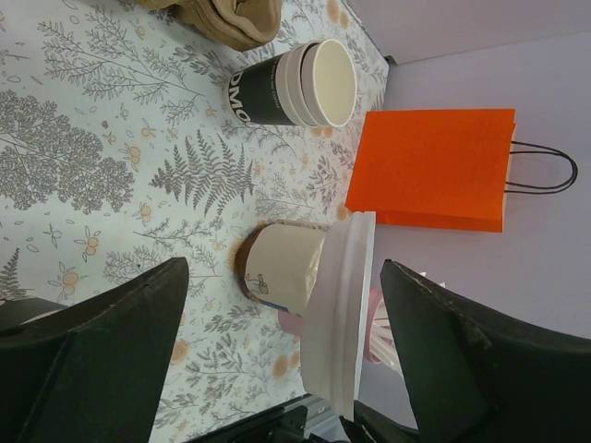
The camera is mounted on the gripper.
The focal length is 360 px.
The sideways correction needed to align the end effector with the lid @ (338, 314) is 2.1 cm to the right.
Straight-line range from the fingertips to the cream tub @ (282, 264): 29.3 cm.
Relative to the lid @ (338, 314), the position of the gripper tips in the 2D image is higher.
